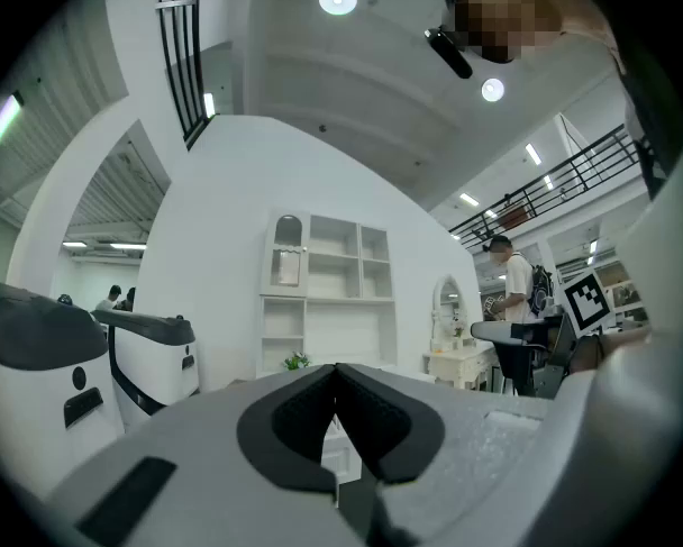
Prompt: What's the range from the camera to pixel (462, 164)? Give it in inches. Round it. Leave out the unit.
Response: 139

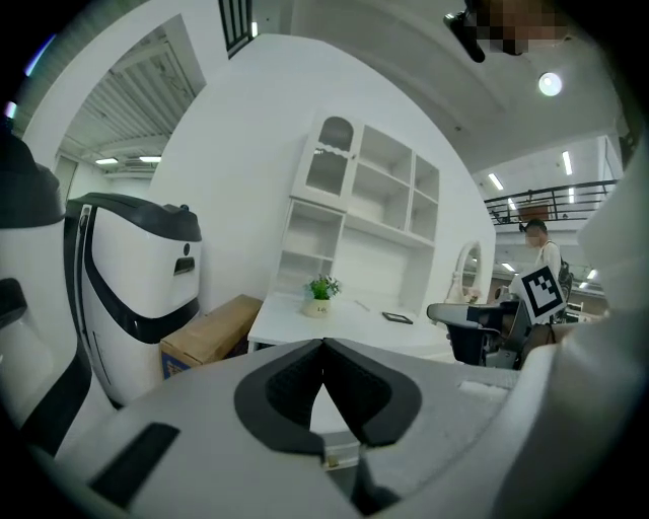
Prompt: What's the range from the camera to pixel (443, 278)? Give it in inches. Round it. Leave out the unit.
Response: 50

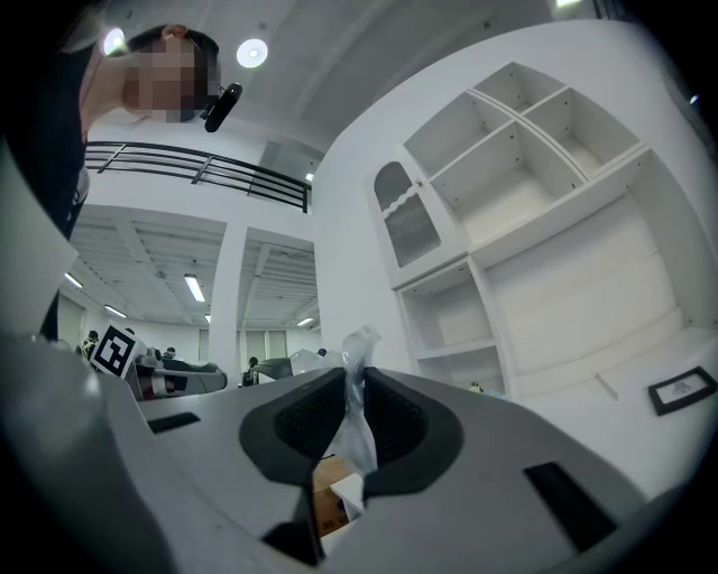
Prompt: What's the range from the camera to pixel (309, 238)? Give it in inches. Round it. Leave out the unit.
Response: 79

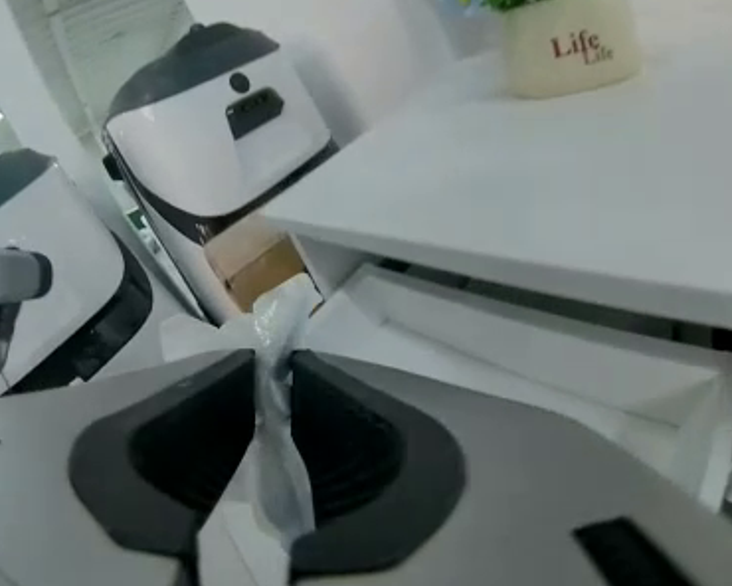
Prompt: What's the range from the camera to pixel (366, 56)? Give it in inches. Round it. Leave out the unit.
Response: 25

